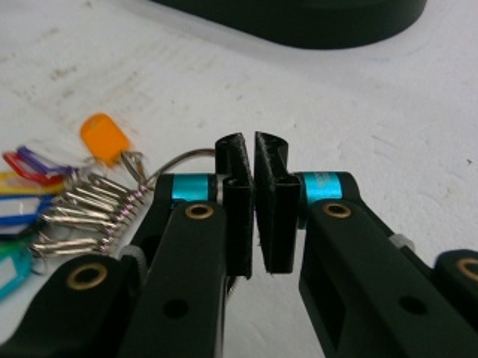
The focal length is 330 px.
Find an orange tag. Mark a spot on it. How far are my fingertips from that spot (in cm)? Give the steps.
Where the fingertips would meet: pixel (247, 203), depth ≈ 11.2 cm
Orange tag: pixel (105, 137), depth ≈ 19.4 cm
Forward = object depth − fingertip depth = 19.4 − 11.2 = 8.2 cm
Right of the fingertips ≈ -7.9 cm
Down from the fingertips ≈ -3.3 cm
Straight-line distance = √(forward² + right² + down²) = √(8.2² + (-7.9)² + (-3.3)²) = 11.9 cm
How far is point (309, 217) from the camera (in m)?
0.077
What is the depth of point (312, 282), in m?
0.078
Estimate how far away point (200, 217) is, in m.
0.075
